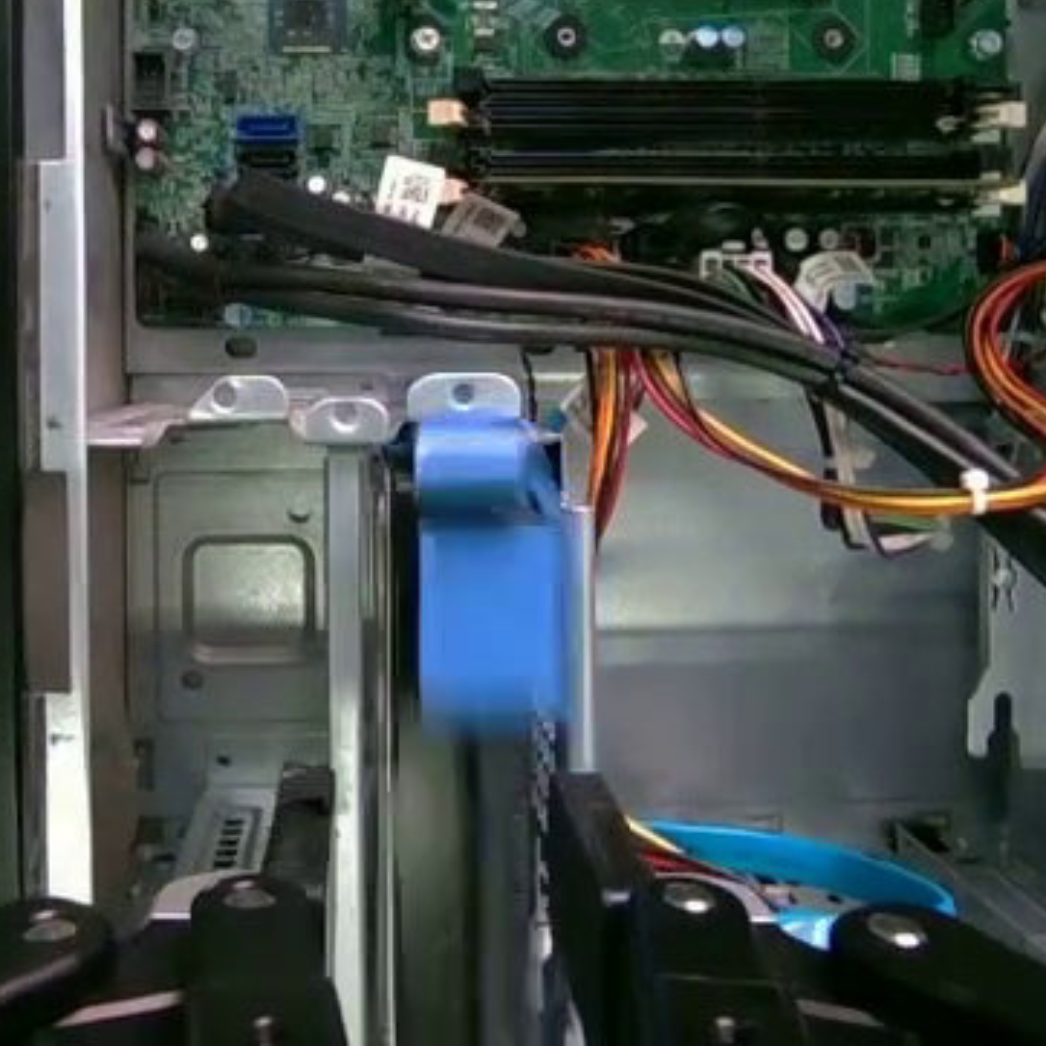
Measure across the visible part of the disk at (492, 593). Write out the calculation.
Actual size: about 4.6 cm
Edges: (485, 409), (497, 723)
Apparent size = sqrt((497 - 485)^2 + (723 - 409)^2) = 314 px
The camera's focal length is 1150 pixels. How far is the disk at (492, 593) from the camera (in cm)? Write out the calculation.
Distance from the camera = focal length * actual size / apparent size = 1150 * 4.6 / 314 = 16.8 cm
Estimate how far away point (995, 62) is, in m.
0.317
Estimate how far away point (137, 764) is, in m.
0.323
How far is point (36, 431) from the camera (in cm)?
16.1
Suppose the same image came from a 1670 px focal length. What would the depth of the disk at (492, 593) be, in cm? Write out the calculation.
Distance from the camera = focal length * actual size / apparent size = 1670 * 4.6 / 314 = 24.5 cm
